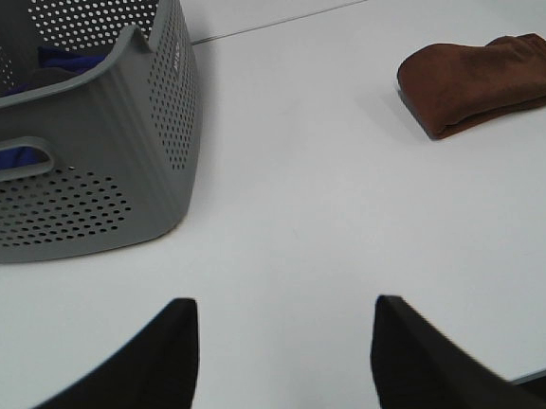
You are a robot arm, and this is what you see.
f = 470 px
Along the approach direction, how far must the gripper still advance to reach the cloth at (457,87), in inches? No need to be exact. 16 inches
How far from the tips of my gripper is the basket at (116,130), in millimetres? 282 millimetres
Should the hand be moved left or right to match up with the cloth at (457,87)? Right
